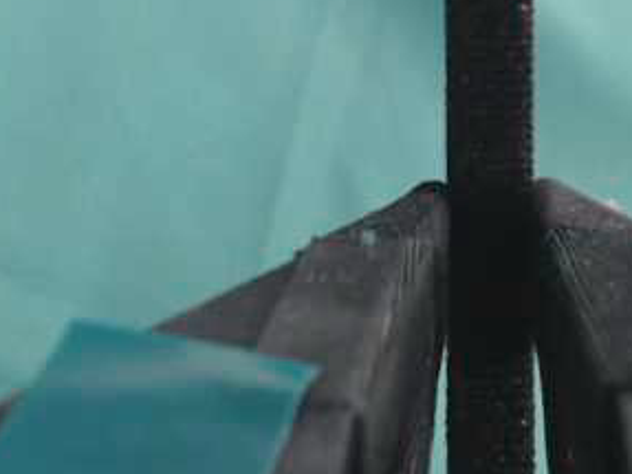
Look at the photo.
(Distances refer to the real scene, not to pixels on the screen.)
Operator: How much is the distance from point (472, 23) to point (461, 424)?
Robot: approximately 4.5 cm
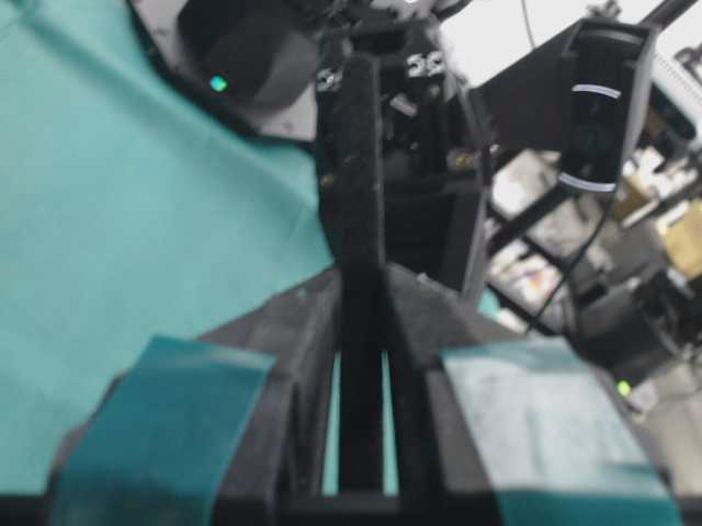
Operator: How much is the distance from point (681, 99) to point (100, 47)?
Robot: approximately 41.5 cm
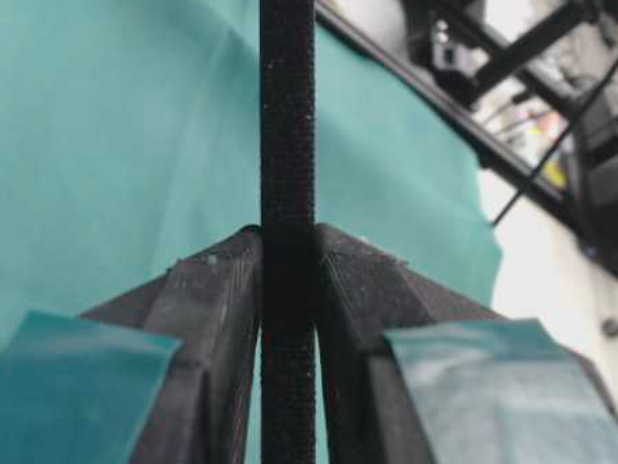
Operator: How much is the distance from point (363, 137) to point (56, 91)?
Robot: approximately 24.4 cm
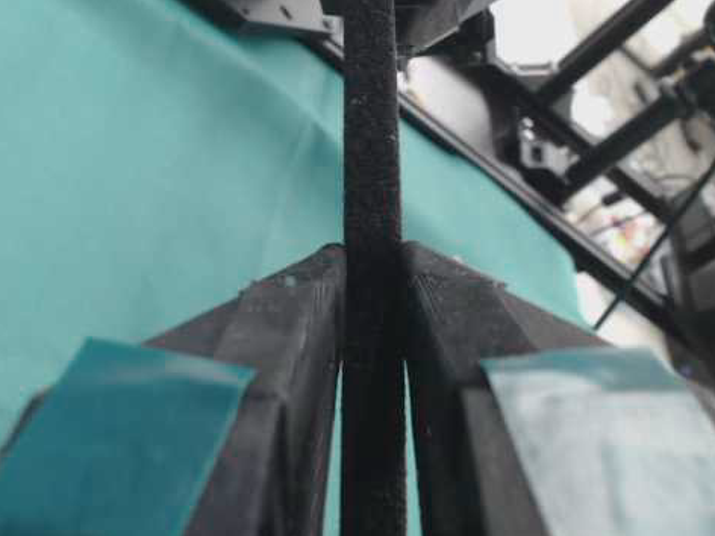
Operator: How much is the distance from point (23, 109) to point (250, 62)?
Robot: approximately 17.1 cm
